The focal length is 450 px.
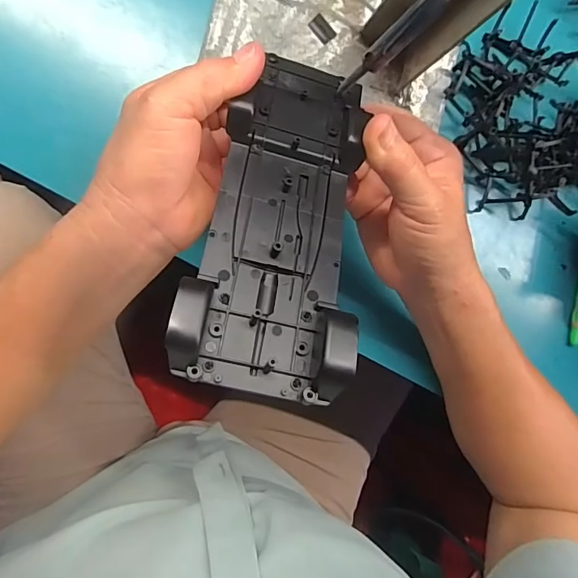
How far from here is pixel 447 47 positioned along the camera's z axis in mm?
297

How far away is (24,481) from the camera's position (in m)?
0.352

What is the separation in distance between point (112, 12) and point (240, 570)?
37.6 centimetres

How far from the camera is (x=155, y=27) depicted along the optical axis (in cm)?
32.2

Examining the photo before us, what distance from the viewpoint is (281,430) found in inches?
21.15

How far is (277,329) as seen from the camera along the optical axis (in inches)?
8.31

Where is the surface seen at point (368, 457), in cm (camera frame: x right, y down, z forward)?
(9.5, 20.6, 56.3)

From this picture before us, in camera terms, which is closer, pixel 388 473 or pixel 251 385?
pixel 251 385

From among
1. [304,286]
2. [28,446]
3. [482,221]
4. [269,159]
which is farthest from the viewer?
[482,221]

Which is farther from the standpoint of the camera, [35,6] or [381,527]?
[381,527]

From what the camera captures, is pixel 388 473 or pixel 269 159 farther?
pixel 388 473

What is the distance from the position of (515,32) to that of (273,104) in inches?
10.24

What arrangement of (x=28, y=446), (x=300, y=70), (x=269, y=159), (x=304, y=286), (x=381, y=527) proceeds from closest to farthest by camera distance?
(x=304, y=286) → (x=269, y=159) → (x=300, y=70) → (x=28, y=446) → (x=381, y=527)

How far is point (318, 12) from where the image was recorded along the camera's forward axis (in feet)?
1.136

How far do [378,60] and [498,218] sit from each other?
212 mm

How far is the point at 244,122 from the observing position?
24.3 cm

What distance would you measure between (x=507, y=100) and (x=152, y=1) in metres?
0.283

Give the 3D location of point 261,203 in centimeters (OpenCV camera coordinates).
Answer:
(-1.5, -4.4, 23.3)

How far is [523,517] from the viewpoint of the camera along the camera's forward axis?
0.345 meters

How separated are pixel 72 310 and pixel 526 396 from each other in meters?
0.298

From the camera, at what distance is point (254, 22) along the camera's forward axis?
333mm

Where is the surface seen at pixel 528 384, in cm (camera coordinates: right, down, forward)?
(16.3, 6.5, 32.4)

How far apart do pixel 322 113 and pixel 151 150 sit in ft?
0.349
